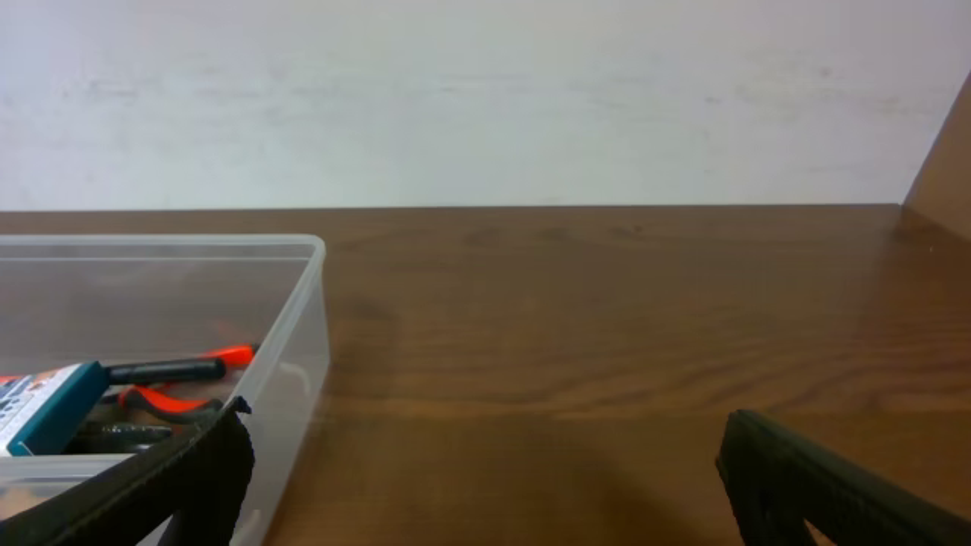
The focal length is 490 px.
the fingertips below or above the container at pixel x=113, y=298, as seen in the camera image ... below
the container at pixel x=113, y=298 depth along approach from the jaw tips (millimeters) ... 226
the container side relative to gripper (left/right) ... left
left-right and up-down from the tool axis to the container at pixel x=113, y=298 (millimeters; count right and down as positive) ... -257, 86
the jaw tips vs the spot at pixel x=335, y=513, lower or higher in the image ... higher
